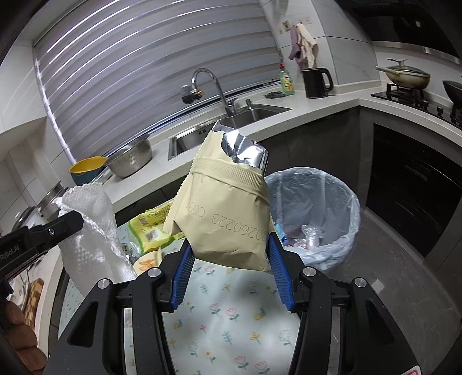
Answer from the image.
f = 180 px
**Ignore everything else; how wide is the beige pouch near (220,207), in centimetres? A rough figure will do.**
6 cm.

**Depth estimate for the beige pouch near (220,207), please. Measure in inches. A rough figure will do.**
4 in.

